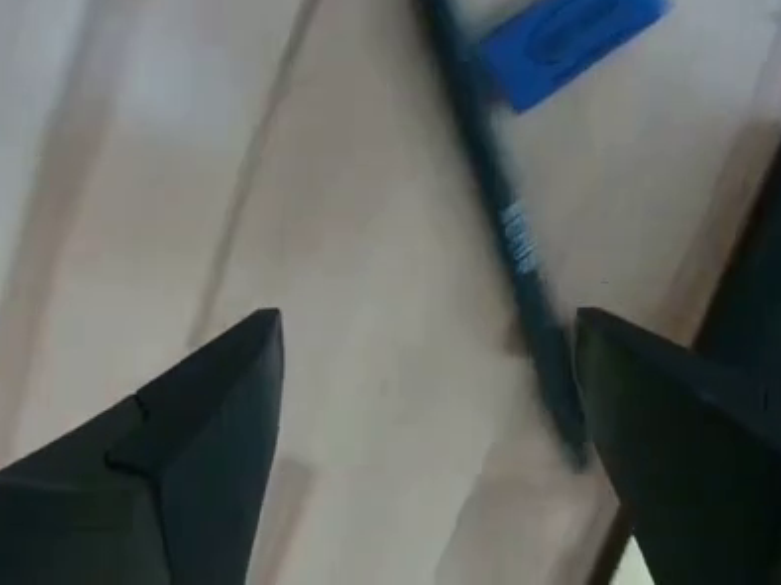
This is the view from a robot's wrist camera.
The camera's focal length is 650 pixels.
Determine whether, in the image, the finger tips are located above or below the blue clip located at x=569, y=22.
below
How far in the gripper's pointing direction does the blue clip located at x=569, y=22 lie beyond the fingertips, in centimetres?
7.1
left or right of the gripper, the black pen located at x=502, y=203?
right
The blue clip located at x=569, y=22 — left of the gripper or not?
no
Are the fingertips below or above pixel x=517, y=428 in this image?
above
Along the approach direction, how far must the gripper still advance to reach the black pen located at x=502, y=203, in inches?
2.5
